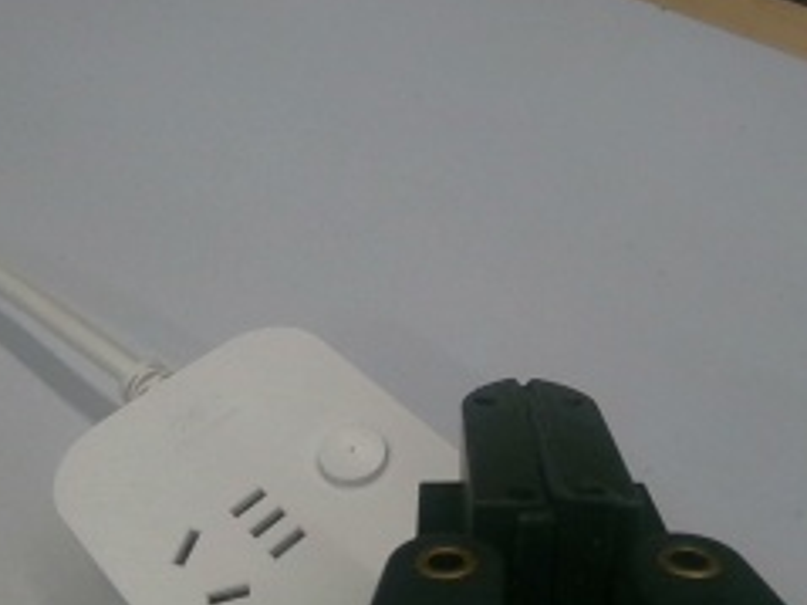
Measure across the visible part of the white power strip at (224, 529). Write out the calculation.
Physical size ≈ 6.5 cm
Endpoints: (132, 602), (390, 400)
Apparent size = sqrt((390 - 132)^2 + (602 - 400)^2) = 328 px
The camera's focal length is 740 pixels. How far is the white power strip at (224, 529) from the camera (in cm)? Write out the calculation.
Distance from the camera = focal length * physical size / apparent size = 740 * 6.5 / 328 = 14.7 cm
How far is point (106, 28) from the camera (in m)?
0.33
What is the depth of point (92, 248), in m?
0.24
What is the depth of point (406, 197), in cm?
25.7
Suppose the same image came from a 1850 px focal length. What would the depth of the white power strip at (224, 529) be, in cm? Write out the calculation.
Distance from the camera = focal length * physical size / apparent size = 1850 * 6.5 / 328 = 36.7 cm
